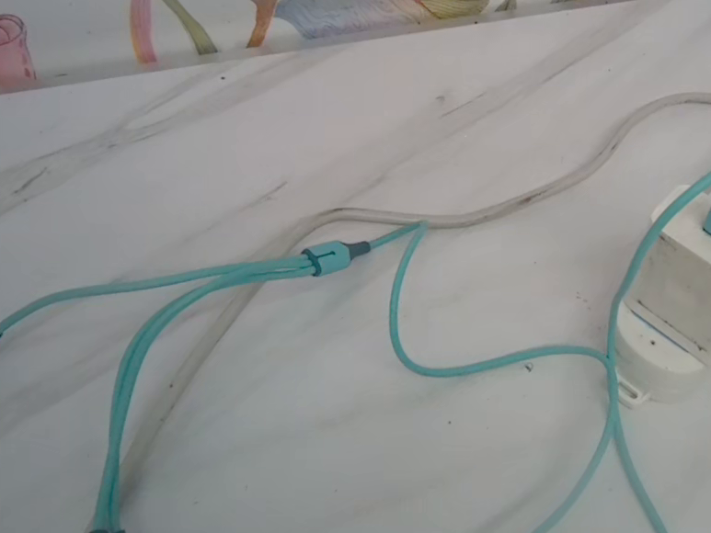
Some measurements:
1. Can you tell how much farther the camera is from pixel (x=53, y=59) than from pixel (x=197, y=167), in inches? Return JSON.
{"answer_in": 3.4}
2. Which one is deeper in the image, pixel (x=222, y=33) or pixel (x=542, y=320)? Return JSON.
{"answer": "pixel (x=222, y=33)"}
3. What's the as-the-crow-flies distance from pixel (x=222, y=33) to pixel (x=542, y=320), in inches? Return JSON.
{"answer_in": 12.5}
